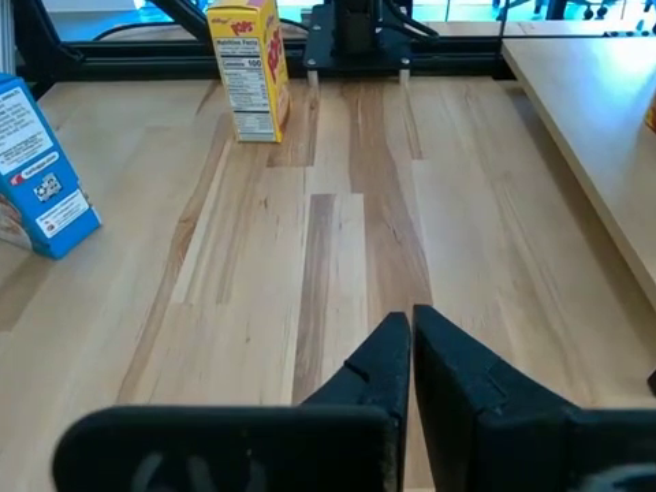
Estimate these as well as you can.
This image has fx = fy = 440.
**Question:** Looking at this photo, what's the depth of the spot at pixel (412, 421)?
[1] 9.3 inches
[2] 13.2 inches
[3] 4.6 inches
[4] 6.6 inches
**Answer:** 1

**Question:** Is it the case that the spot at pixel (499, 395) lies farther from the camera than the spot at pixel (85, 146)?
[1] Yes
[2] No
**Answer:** 2

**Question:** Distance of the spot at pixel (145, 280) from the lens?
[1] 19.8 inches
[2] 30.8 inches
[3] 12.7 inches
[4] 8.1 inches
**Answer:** 3

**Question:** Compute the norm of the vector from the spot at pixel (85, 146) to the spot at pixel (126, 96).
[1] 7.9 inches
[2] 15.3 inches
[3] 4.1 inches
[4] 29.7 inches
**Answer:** 3

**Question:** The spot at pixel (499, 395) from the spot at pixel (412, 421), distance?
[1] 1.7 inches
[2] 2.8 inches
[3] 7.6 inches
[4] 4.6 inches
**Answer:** 3

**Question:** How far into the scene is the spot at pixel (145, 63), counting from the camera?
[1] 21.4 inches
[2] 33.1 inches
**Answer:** 1

